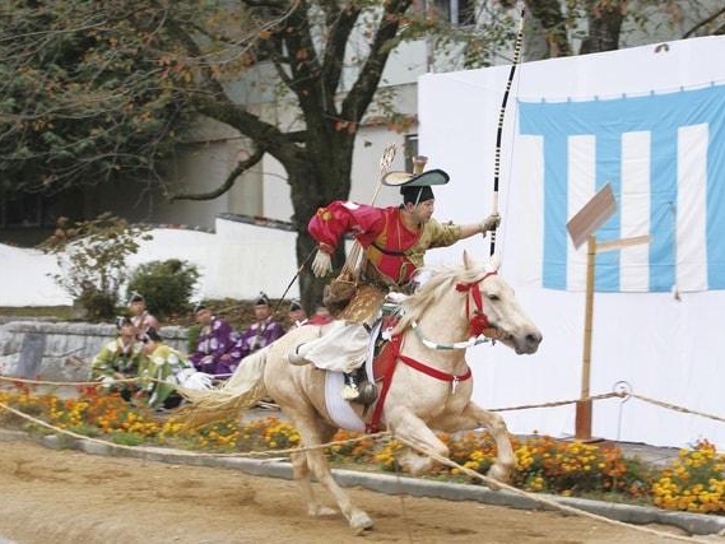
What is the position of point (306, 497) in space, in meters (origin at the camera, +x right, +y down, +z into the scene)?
(-0.44, 1.75, 9.28)

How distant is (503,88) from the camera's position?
39.9 ft

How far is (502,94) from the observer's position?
12134mm

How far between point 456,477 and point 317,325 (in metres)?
1.94

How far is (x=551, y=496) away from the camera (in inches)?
361

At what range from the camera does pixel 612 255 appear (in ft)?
37.2

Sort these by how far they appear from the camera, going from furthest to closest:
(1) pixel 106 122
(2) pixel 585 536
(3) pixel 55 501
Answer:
1. (1) pixel 106 122
2. (3) pixel 55 501
3. (2) pixel 585 536

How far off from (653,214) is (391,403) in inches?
160

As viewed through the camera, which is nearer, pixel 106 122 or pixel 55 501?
pixel 55 501

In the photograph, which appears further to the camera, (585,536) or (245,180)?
(245,180)

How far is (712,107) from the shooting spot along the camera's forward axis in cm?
1081

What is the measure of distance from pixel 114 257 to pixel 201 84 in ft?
13.3

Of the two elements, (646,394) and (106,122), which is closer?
(646,394)

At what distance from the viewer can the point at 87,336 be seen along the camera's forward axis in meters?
18.4

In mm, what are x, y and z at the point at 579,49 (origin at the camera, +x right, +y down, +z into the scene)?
(2939, -3026, 16205)

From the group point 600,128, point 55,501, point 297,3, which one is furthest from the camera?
point 297,3

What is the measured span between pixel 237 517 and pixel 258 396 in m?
1.01

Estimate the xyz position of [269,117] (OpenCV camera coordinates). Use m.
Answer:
(-1.71, -2.84, 21.97)

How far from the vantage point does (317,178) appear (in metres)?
17.2

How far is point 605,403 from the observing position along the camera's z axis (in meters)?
11.4

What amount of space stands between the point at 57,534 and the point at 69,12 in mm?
8853

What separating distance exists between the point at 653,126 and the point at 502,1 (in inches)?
144

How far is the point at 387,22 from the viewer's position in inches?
599
